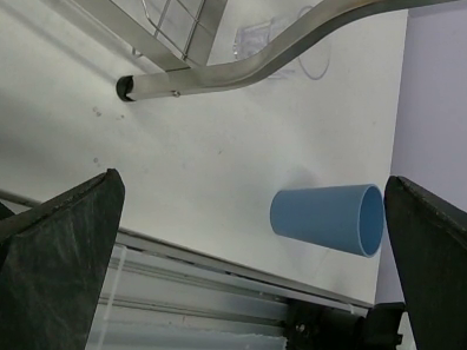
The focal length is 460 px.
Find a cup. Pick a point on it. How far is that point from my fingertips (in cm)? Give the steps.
Where the fingertips would meet: at (252, 182), depth ≈ 14.9 cm
Cup: at (341, 218), depth ≈ 53.4 cm
Forward = object depth - fingertip depth = 53.4 - 14.9 = 38.5 cm
Right of the fingertips ≈ 8.8 cm
Down from the fingertips ≈ 8.7 cm
Straight-line distance = √(forward² + right² + down²) = √(38.5² + 8.8² + 8.7²) = 40.4 cm
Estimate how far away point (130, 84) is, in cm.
40.8
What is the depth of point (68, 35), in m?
0.367
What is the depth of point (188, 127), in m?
0.478
